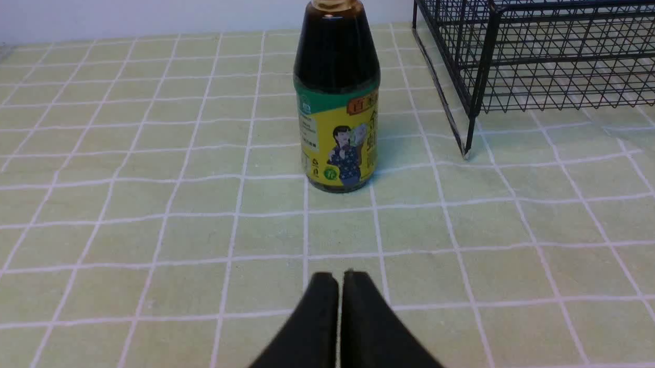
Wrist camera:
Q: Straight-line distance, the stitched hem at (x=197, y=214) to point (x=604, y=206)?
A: not in this picture
